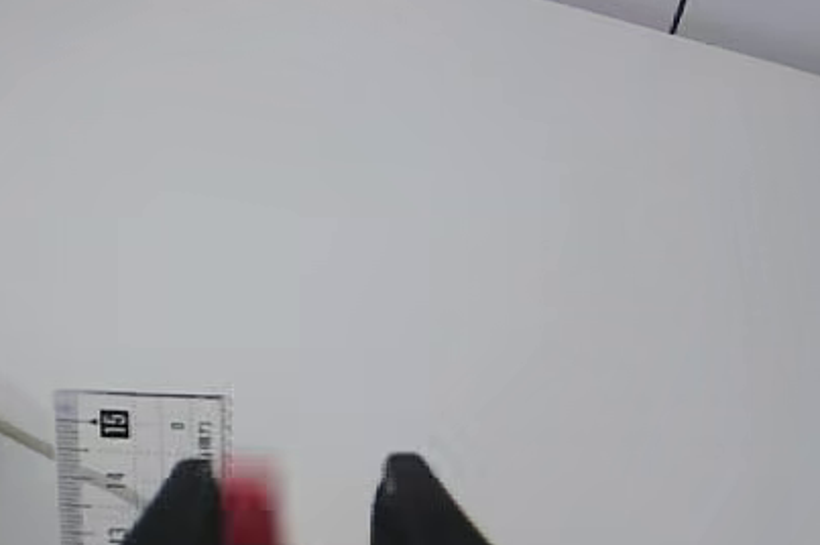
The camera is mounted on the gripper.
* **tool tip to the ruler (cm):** 6
